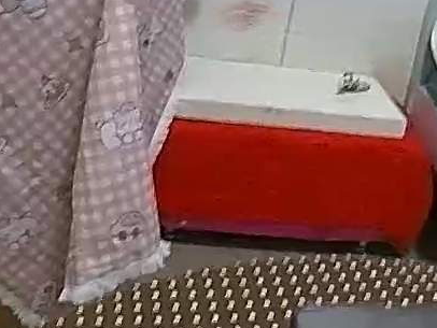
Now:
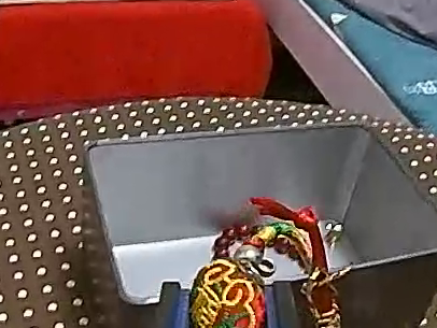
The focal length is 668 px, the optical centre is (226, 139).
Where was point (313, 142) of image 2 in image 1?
out of view
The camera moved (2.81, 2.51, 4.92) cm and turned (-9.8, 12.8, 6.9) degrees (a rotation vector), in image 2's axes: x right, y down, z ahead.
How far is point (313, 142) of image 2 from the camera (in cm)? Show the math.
Match in image 1: out of view, so can't triangulate
Depth ~ 32.6 cm
